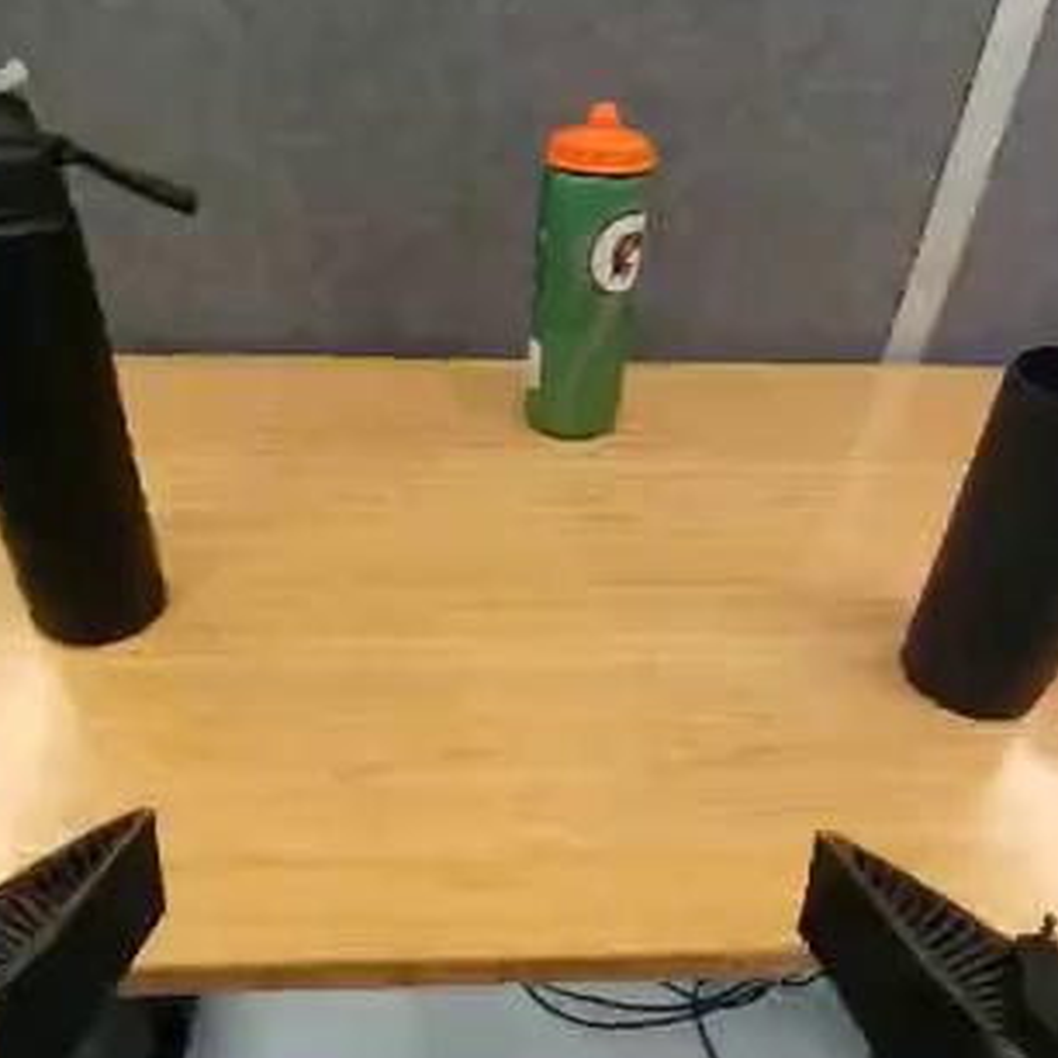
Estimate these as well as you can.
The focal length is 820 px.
closer to camera (the table at pixel (454, 658) vs the grey partition at pixel (454, 70)): The table
gripper opening for the green bottle at pixel (586, 278): 73 millimeters
the table at pixel (454, 658) distance from the green bottle at pixel (586, 278): 308 millimeters
